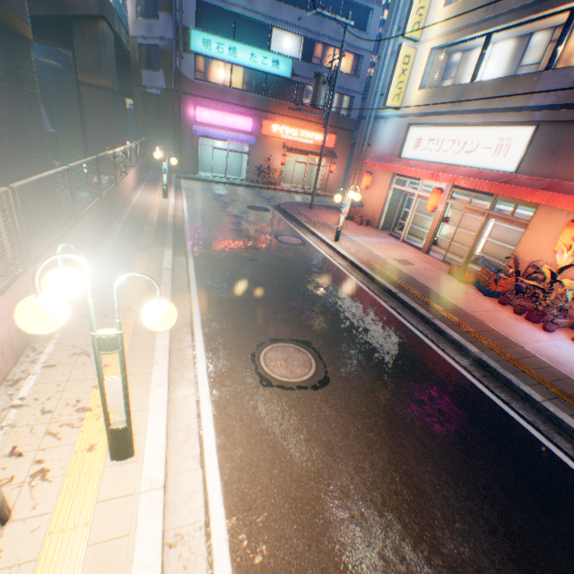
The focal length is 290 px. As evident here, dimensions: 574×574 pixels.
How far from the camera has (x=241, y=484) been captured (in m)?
3.31

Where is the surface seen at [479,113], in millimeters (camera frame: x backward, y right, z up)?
(-10852, 7274, 6562)

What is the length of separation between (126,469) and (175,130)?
24.9 m

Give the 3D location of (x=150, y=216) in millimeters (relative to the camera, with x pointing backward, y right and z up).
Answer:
(-11453, -5458, 2810)

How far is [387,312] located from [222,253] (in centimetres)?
559

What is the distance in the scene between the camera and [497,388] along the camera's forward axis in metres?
5.63

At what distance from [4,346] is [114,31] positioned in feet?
74.1

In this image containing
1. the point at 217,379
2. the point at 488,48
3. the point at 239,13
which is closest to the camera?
the point at 217,379

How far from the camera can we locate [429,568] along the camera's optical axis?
114 inches

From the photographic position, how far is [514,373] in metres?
5.85

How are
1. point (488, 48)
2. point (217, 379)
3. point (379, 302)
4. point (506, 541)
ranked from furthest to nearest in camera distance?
1. point (488, 48)
2. point (379, 302)
3. point (217, 379)
4. point (506, 541)

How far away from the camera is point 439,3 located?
1248cm

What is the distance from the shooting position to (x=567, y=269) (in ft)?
27.6

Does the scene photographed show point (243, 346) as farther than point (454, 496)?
Yes

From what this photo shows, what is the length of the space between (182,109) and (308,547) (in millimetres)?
26562

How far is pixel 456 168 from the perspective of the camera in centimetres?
1147

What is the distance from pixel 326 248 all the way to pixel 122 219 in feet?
26.2

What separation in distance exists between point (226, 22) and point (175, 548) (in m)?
28.8

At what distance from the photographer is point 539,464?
4.23 meters

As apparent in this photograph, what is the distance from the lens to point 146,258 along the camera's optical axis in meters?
7.87

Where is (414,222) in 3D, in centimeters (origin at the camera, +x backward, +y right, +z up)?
(-1623, 723, 363)

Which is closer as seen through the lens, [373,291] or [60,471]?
[60,471]

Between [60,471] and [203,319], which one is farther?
[203,319]
